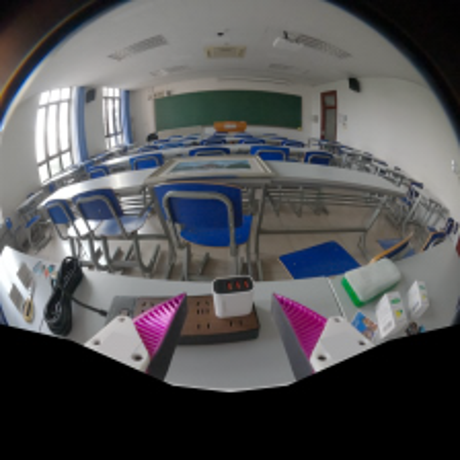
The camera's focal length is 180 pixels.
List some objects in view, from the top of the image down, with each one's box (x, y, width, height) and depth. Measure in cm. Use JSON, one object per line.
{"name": "green chalkboard", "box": [154, 90, 148, 41], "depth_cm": 525.8}
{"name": "brown door", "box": [320, 90, 17, 52], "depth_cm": 427.0}
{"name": "blue chair", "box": [189, 146, 41, 10], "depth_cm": 151.7}
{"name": "blue chair", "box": [129, 154, 35, 16], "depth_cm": 159.6}
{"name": "framed picture", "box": [146, 156, 127, 27], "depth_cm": 95.2}
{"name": "blue chair", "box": [88, 164, 23, 15], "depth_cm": 146.3}
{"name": "blue chair", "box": [152, 181, 101, 98], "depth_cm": 72.9}
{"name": "blue chair", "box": [72, 189, 88, 88], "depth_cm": 80.5}
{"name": "blue chair", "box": [279, 234, 134, 45], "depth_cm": 80.3}
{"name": "brown power strip", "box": [133, 296, 128, 49], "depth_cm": 20.8}

